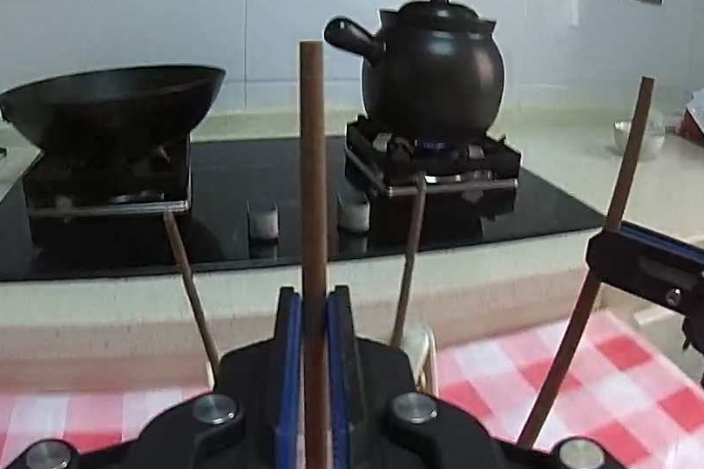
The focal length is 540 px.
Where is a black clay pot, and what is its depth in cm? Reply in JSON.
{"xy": [436, 72], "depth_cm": 69.0}
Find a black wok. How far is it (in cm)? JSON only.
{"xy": [121, 112], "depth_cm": 56.8}
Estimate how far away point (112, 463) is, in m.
0.068
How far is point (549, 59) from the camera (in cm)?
113.9
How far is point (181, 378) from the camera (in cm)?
47.8
